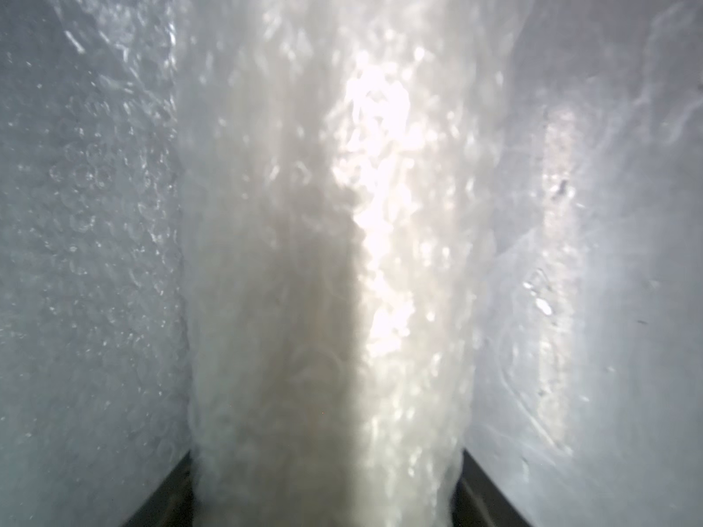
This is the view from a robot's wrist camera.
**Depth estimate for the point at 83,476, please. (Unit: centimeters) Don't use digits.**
Thirteen centimetres

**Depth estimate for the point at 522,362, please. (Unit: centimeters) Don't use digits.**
Ten centimetres

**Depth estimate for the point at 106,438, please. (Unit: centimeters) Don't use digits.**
Thirteen centimetres

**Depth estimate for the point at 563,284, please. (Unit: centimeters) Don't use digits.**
Nine centimetres

